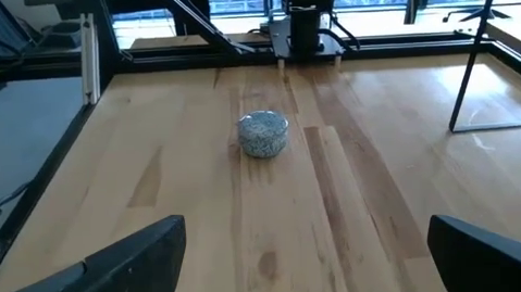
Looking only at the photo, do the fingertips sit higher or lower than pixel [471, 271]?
In the photo, the fingertips appear higher than pixel [471, 271].
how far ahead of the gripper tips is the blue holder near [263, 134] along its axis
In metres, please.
That'd be 0.313 metres.
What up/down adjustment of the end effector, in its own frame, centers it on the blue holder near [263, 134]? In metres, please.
Move 0.053 metres down.
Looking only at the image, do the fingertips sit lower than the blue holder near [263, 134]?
Yes.
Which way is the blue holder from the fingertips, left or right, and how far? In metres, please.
It's 0.032 metres to the left.
